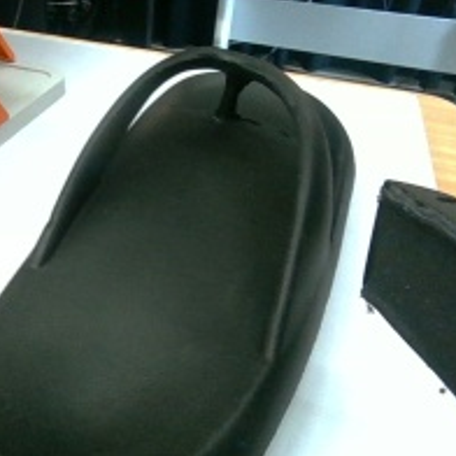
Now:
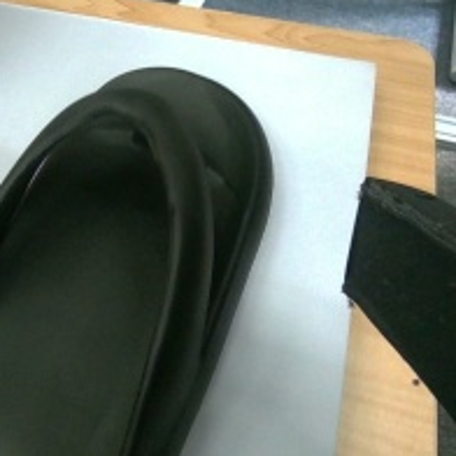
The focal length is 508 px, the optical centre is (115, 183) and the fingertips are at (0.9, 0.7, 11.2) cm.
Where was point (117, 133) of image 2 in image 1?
[198, 111]
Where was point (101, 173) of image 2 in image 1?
[189, 132]
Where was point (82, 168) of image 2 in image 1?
[169, 128]
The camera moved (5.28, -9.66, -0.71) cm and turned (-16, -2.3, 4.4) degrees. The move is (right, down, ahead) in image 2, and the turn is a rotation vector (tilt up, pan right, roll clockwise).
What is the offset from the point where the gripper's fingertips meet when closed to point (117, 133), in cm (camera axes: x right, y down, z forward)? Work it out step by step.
Same point in image 1: (198, 111)
Lens distortion: small
Without the rotation = (198, 111) rotated by (16, 2.3, -4.4) degrees = (215, -53)
Shift in y = -53 − 133 = -186 px
Pixels from centre = -53 − 183 = -236 px
Depth = (focal length × move down − pixels from centre × move ahead) / shift = (508 × (-9.66) − (-236) × (-0.71)) / (-186) = (-4907.28 − 167.56) / (-186) = -5074.84 / (-186) = 27.3 cm
Right of the camera = (x − centre x) × depth / focal length = (117 − 115) × 27.3 / 508 = 0.1 cm
Down from the camera = (y − centre y) × depth / focal length = (133 − 183) × 27.3 / 508 = -2.7 cm
From the fingertips = (right, down, depth) − fingertips = (0.1, -2.7, 27.3) − (0.9, 0.7, 11.2) = (-0.8, -3.4, 16.1) cm
Is that point where the fingertips would close? no
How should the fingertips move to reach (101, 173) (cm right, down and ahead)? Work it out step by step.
Same point in image 1: (189, 132)
Lens distortion: small
Without the rotation = (189, 132) rotated by (16, 2.3, -4.4) degrees = (206, -27)
Shift in y = -27 − 173 = -200 px
Pixels from centre = -27 − 183 = -210 px
Depth = (focal length × move down − pixels from centre × move ahead) / shift = (508 × (-9.66) − (-210) × (-0.71)) / (-200) = (-4907.28 − 149.1) / (-200) = -5056.38 / (-200) = 25.3 cm
Right of the camera = (x − centre x) × depth / focal length = (101 − 115) × 25.3 / 508 = -0.7 cm
Down from the camera = (y − centre y) × depth / focal length = (173 − 183) × 25.3 / 508 = -0.5 cm
From the fingertips = (right, down, depth) − fingertips = (-0.7, -0.5, 25.3) − (0.9, 0.7, 11.2) = (-1.6, -1.2, 14.1) cm
Is that point where the fingertips would close? no
